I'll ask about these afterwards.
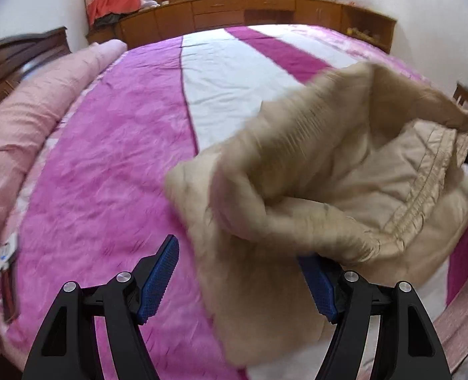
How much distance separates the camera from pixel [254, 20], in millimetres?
1627
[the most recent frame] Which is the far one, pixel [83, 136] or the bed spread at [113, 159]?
pixel [83, 136]
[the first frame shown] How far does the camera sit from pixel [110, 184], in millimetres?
288
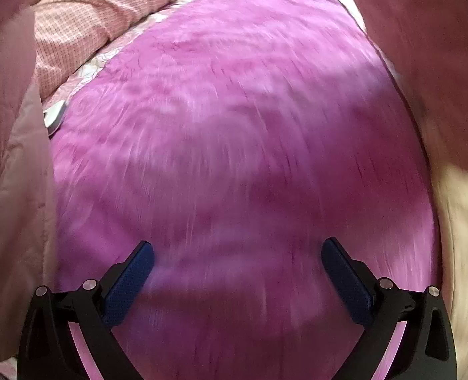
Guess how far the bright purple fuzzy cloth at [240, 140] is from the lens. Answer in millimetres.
131
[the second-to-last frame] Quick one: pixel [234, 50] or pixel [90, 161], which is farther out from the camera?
pixel [234, 50]
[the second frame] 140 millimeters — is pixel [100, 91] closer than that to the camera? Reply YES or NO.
NO
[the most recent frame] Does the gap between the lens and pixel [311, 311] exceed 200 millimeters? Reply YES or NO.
NO
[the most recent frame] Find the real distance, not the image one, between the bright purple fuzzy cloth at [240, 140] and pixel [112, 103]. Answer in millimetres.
146
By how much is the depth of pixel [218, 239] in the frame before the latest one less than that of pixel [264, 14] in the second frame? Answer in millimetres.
89
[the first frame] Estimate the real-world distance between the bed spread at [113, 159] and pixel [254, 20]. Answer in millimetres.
2252
